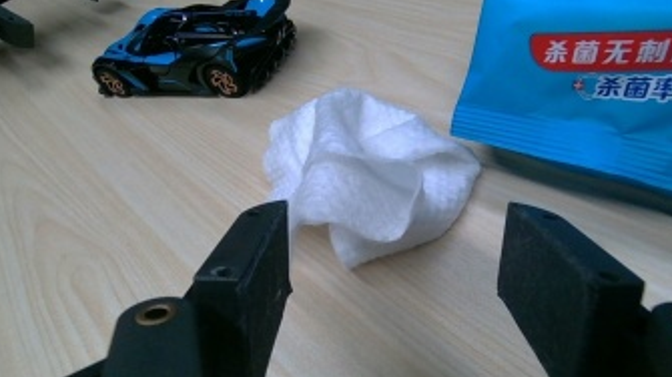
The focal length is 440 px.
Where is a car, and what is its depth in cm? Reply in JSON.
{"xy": [197, 49], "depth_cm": 23.9}
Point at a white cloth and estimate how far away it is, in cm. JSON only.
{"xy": [370, 175], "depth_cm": 12.6}
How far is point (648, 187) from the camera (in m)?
0.13
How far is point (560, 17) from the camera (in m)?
0.13
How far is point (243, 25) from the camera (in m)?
0.25
